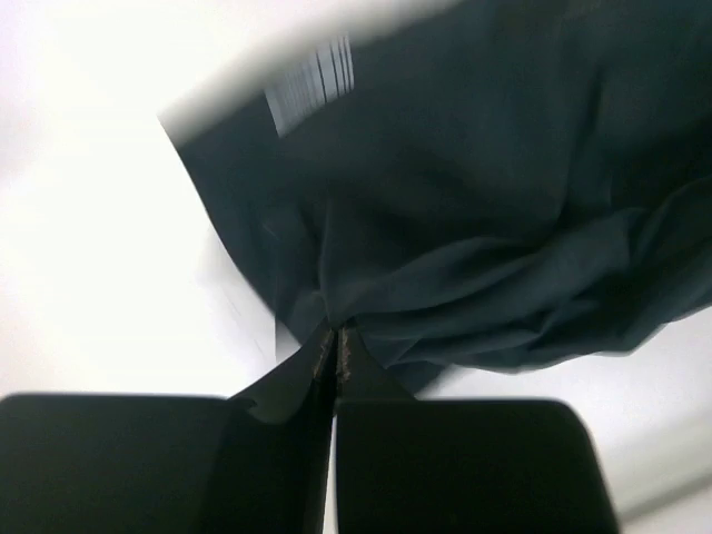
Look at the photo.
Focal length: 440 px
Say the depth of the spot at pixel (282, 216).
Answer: Approximately 30.0 cm.
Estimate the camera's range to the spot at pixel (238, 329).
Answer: Approximately 31.8 cm.
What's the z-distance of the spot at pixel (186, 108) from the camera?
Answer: Approximately 28.2 cm.
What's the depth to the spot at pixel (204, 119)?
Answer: Approximately 28.6 cm.
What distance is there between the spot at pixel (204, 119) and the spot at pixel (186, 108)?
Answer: Approximately 1.3 cm.
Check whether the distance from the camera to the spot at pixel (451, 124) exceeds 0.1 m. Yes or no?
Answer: Yes.
